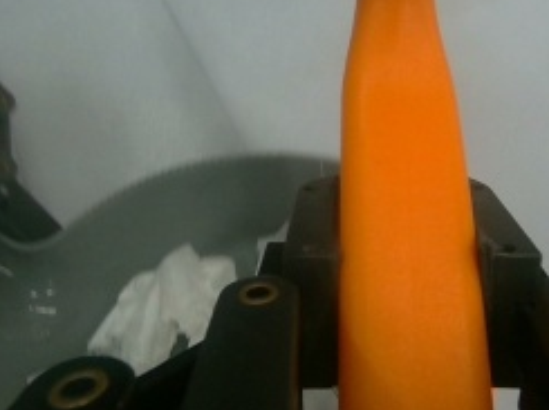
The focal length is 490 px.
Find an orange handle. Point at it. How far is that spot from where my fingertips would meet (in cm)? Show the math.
Where the fingertips would meet: at (385, 216), depth ~ 11.2 cm
Orange handle: at (415, 357), depth ~ 7.1 cm
Ahead = object depth - fingertip depth = 7.1 - 11.2 = -4.1 cm
Right of the fingertips ~ 0.1 cm
Down from the fingertips ~ 1.8 cm
Total distance = sqrt(ahead**2 + right**2 + down**2) = sqrt((-4.1)**2 + 0.1**2 + 1.8**2) = 4.5 cm
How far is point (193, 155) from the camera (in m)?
0.221
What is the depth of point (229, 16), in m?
0.275
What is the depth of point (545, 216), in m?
0.205
